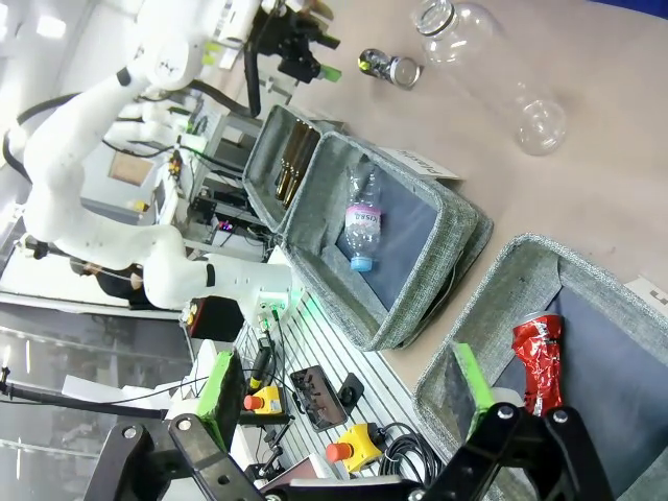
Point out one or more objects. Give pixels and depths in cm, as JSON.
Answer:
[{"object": "red can", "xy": [537, 365], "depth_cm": 31.3}, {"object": "Can basket", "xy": [522, 252], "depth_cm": 33.5}]

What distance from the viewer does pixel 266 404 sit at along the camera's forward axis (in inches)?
37.12

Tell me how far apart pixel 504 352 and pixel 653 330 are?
0.17m

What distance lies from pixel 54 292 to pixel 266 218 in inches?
159.18

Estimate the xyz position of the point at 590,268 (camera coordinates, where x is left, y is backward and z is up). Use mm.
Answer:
(-207, -259, -9)

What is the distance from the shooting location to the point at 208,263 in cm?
95.0

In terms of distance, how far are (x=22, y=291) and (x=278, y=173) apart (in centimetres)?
408.6

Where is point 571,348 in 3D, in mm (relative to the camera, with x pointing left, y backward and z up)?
(-239, -325, -91)

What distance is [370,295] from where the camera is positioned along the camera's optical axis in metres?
0.57

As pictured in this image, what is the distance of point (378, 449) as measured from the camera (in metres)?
0.65

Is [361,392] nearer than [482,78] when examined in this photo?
No

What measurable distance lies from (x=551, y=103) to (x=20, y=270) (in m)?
4.76

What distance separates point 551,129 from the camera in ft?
1.22

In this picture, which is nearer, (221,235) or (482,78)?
(482,78)

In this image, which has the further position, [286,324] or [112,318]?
[112,318]

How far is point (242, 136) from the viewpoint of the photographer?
2.38 meters

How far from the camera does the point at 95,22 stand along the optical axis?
11.142 feet

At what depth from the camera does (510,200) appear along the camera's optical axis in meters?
0.42
